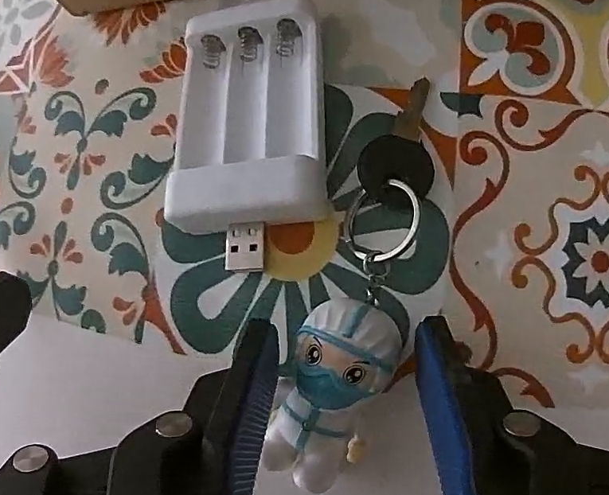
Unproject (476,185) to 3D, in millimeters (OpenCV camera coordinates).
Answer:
(50, -18, 136)

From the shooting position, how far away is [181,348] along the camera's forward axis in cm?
14.8

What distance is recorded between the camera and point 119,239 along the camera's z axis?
16.1 cm

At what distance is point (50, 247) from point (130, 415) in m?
0.07

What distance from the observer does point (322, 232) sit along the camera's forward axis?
0.14 metres

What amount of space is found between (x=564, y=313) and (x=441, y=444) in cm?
6.0

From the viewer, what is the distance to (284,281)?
144 millimetres

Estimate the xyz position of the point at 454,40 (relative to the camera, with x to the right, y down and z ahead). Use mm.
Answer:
(49, -68, 146)

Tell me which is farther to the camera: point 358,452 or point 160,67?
point 160,67

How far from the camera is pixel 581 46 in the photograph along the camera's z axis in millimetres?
135

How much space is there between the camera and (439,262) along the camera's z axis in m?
0.13

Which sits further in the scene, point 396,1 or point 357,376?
point 396,1

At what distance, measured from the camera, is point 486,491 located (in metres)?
0.07

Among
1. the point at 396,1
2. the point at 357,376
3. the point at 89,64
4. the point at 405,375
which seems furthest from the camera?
the point at 89,64

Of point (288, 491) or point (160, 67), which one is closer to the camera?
point (288, 491)

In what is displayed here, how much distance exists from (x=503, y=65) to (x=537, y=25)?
22 millimetres

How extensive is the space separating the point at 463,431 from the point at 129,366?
111 millimetres

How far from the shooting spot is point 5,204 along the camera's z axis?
0.588ft

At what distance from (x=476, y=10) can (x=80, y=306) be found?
0.562 feet

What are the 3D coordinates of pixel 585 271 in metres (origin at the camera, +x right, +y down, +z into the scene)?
(0.079, 0.008, 0.122)

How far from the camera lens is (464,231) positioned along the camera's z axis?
0.13 meters

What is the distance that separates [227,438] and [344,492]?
0.06m

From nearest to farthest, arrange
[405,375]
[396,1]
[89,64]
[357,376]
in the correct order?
[357,376], [405,375], [396,1], [89,64]
